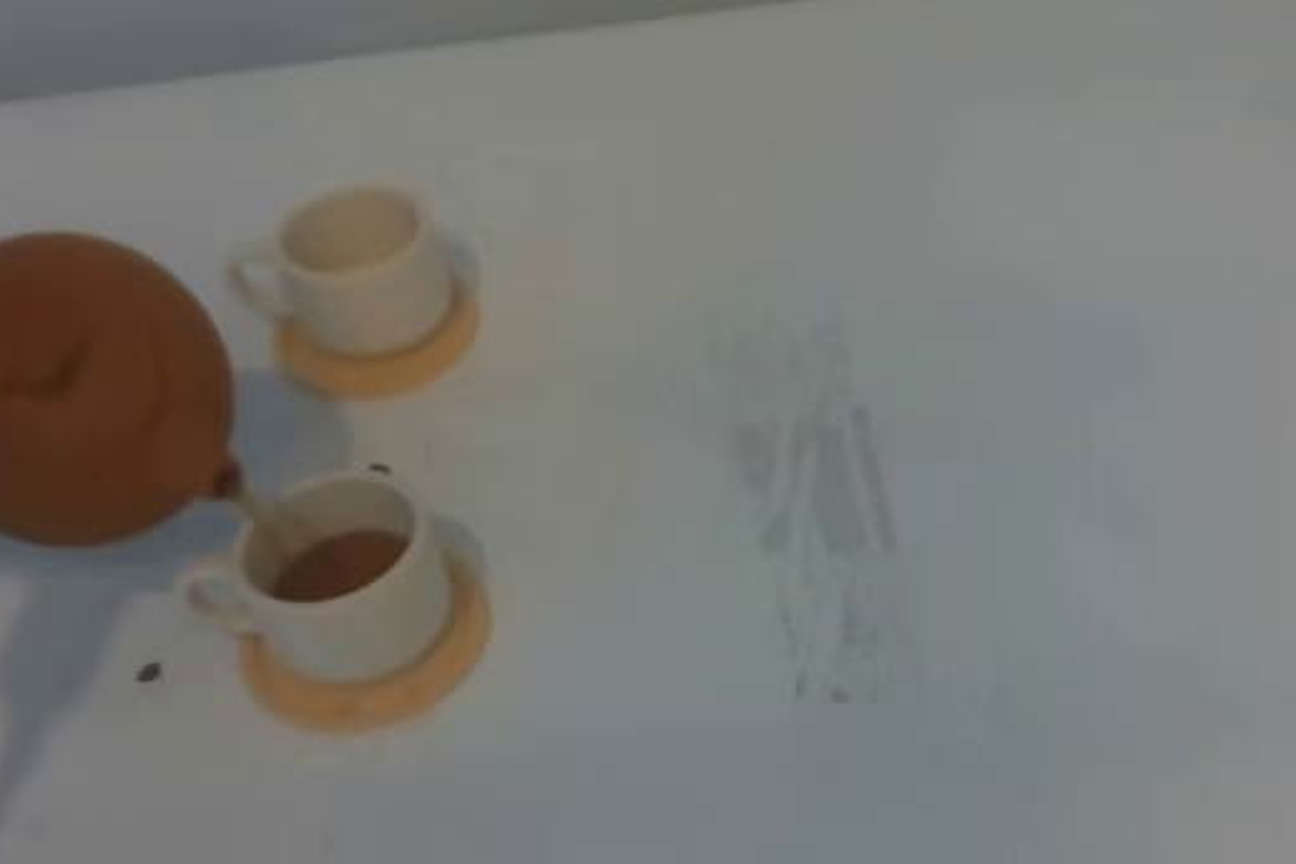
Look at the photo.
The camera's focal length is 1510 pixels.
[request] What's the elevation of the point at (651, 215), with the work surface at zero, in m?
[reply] 0.000 m
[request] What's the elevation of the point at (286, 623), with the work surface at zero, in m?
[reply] 0.038 m
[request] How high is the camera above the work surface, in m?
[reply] 0.332 m
